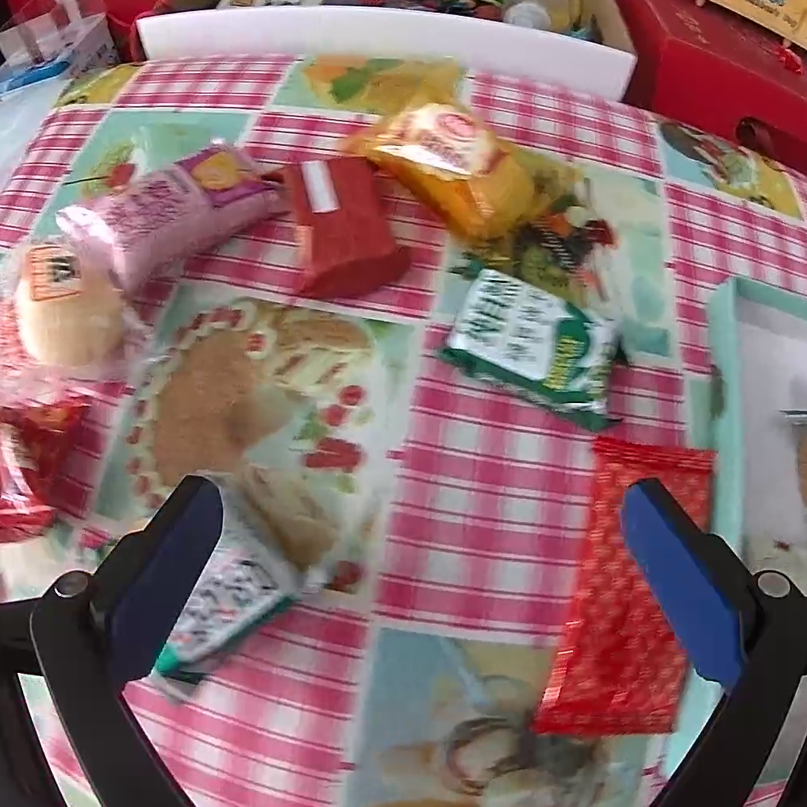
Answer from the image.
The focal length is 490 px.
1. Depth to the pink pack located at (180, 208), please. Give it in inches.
Estimated at 7.3 in.
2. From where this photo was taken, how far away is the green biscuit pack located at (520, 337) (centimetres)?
Close to 18.3 cm.
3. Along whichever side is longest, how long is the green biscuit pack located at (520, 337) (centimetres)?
That's around 6.3 cm.
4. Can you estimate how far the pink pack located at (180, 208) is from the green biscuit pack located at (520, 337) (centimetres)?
About 15.1 cm apart.
